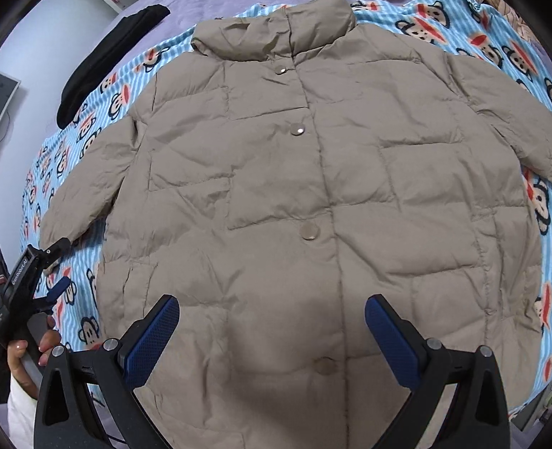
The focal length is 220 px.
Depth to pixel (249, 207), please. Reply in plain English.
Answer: Judging by eye, pixel (249, 207) is 8 inches from the camera.
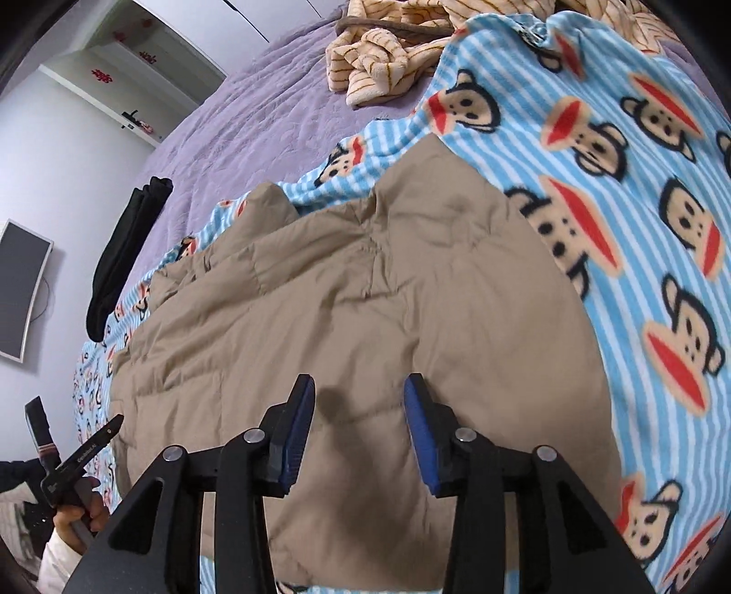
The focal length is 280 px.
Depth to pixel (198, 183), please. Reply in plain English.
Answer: Judging by eye, pixel (198, 183) is 18 inches from the camera.
